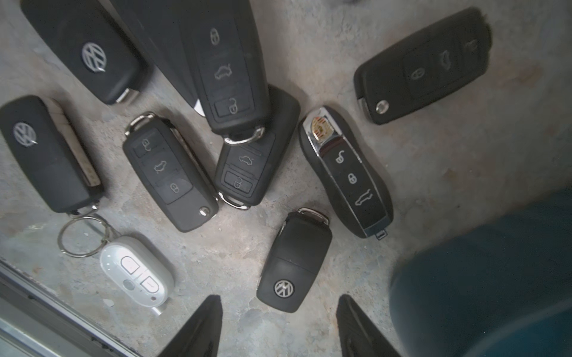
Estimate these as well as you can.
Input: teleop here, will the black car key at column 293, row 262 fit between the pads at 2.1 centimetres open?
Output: Nope.
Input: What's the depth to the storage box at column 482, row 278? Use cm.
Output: Approx. 9.9 centimetres.
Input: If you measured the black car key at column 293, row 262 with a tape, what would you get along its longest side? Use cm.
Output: Approx. 6.9 centimetres.
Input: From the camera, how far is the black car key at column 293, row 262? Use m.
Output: Approx. 0.130 metres.
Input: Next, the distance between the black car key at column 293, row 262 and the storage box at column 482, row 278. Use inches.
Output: Approx. 3.8 inches.
